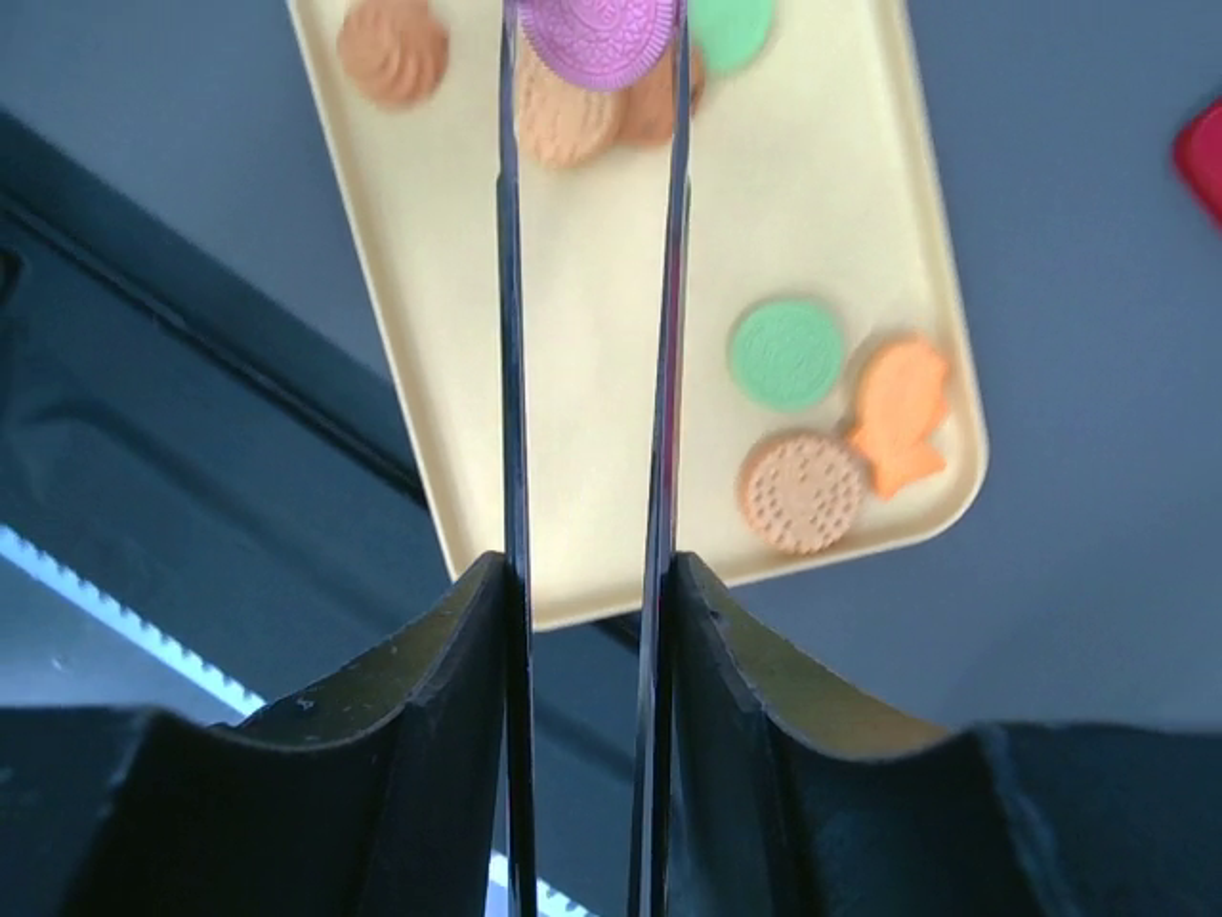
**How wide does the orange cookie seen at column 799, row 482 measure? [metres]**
0.049m

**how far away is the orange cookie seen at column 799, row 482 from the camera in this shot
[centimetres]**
29.8cm

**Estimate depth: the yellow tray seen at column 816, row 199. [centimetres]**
29.2cm

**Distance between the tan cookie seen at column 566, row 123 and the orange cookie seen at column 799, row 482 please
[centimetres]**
16.3cm

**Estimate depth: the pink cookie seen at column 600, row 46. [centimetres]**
18.1cm

